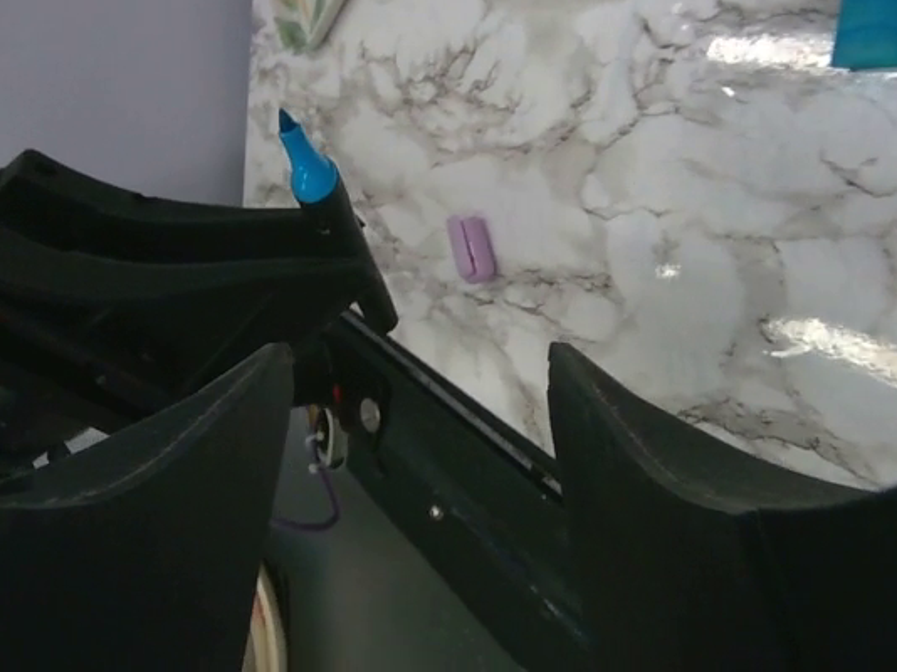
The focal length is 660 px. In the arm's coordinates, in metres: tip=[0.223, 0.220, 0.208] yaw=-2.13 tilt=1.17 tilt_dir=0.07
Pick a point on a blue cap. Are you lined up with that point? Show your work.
Blue cap: pixel (314, 175)
Going straight down, the gripper lands at: (820, 307)
Error right in the image ~ -0.077 m
Error up in the image ~ 0.049 m
Image right, in the arm's axes = (cos(yaw), sin(yaw)) = (cos(-2.13), sin(-2.13)) = (-0.531, -0.848)
Image up, in the arm's axes = (-sin(yaw), cos(yaw)) = (0.848, -0.531)
Move = error right * image right + error up * image up = -0.077 * (-0.531, -0.848) + 0.049 * (0.848, -0.531) = (0.082, 0.039) m
Goal = tip + move = (0.223, 0.220) + (0.082, 0.039) = (0.305, 0.259) m
Distance to move = sqrt(0.082**2 + 0.039**2) = 0.091 m
Lined up (within 0.02 m)? 0.091 >= 0.02, so no
